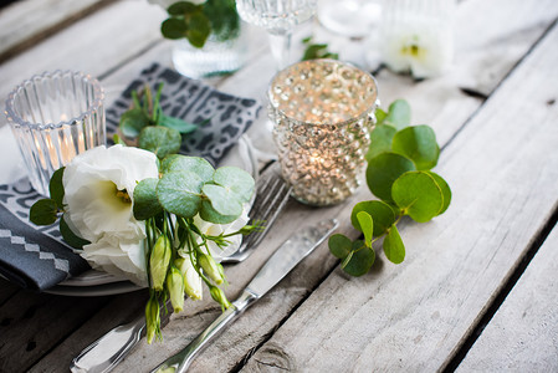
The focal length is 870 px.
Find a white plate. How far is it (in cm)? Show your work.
Position in the image: (122, 284)
Opposite edges: (55, 294), (254, 152)
Size in the image = √((254 − 55)² + (294 − 152)²) = 244 px
Physical size ≈ 16.0 cm
Distance from the camera = focal length × physical size / size in the image = 870 × 16.0 / 244 = 57.0 cm
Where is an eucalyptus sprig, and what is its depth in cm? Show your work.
Position in the image: (394, 189)
Opposite edges: (361, 275), (409, 106)
Size in the image = √((409 − 361)² + (275 − 106)²) = 176 px
Physical size ≈ 12.3 cm
Distance from the camera = focal length × physical size / size in the image = 870 × 12.3 / 176 = 60.8 cm
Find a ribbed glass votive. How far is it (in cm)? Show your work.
Position in the image: (322, 127)
Opposite edges: (321, 205), (323, 60)
Size in the image = √((323 − 321)² + (205 − 60)²) = 145 px
Physical size ≈ 10.7 cm
Distance from the camera = focal length × physical size / size in the image = 870 × 10.7 / 145 = 64.2 cm
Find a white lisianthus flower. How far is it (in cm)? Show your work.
Position in the image: (108, 208)
Opposite edges: (102, 147), (116, 274)
Size in the image = √((116 − 102)² + (274 − 147)²) = 128 px
Physical size ≈ 7.9 cm
Distance from the camera = focal length × physical size / size in the image = 870 × 7.9 / 128 = 53.7 cm
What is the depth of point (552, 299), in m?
0.574
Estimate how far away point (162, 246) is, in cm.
52.7
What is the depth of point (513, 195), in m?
0.648
